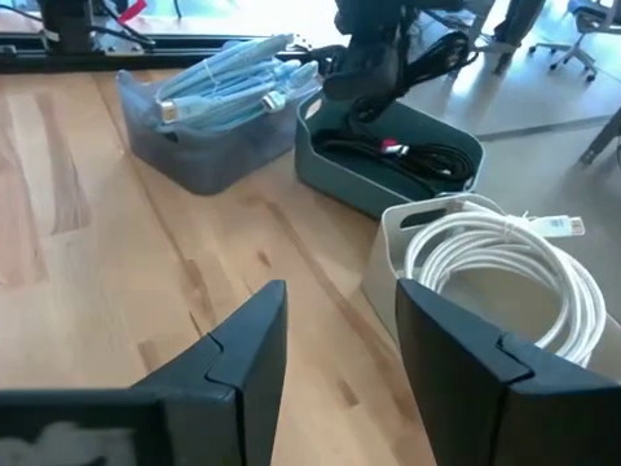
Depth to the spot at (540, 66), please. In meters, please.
It's about 4.067 meters away.
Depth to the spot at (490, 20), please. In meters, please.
It's about 3.461 meters away.
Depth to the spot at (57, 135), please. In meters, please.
It's about 0.449 meters away.
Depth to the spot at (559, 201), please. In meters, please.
It's about 2.419 meters away.
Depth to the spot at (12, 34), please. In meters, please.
It's about 0.538 meters away.
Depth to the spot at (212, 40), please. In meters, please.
It's about 0.665 meters away.
